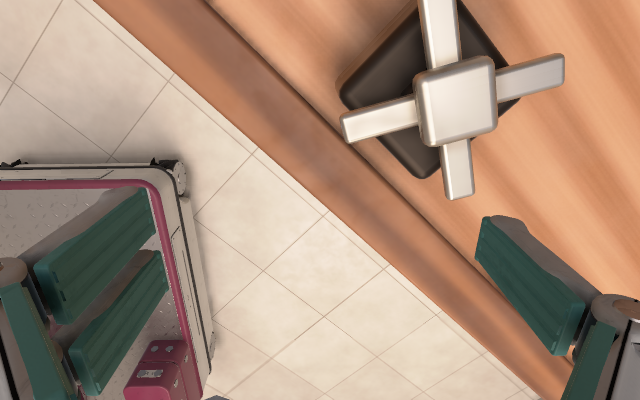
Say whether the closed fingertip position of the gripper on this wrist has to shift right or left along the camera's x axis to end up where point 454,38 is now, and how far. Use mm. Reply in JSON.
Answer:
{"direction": "right", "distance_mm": 62}

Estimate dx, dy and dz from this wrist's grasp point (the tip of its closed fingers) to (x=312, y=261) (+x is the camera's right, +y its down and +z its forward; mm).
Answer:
(-26, 199, 1074)

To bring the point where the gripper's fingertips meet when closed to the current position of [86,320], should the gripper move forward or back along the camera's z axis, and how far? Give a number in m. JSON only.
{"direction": "back", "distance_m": 0.034}

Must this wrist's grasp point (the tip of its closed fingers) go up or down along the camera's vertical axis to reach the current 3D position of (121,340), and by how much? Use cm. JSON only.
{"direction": "down", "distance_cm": 2.9}

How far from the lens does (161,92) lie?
969 millimetres

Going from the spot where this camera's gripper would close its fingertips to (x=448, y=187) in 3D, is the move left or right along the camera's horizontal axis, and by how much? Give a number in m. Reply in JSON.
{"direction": "right", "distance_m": 0.070}

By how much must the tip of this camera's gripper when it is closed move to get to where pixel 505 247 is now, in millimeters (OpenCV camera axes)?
(60, 1, -19)

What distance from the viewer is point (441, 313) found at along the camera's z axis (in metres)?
1.309

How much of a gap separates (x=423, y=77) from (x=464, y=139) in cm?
4.3

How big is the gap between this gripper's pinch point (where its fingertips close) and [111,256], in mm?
68

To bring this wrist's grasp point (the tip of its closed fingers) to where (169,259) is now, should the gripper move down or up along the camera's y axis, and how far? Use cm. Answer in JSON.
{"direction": "down", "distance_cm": 14.2}

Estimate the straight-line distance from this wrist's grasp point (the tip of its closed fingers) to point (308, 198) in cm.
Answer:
97.6

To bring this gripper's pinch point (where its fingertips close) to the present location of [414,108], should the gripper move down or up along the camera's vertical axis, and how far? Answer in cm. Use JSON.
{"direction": "up", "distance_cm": 6.0}

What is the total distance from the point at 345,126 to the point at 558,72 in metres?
0.104

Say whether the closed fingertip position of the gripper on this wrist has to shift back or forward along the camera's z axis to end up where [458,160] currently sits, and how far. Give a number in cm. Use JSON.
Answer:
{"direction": "forward", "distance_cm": 5.0}

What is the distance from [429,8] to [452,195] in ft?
0.306

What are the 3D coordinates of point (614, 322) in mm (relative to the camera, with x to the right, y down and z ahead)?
(67, 28, 79)

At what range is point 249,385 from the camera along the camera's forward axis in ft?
4.781

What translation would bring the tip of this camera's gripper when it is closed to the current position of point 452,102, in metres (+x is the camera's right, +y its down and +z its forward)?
(0.061, -0.059, 0.026)

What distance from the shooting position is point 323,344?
1367mm
